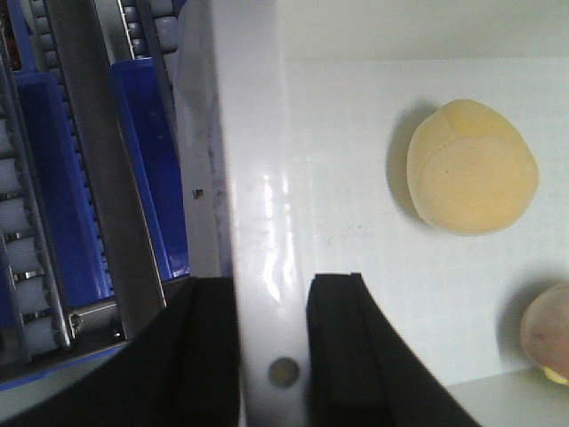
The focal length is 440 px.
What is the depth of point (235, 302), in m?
0.09
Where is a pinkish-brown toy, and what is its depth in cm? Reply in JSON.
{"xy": [549, 342], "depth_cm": 30.9}
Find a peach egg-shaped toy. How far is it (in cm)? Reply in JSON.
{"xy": [472, 169], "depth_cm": 29.5}
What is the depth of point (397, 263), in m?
0.34
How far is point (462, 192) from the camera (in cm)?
29.6
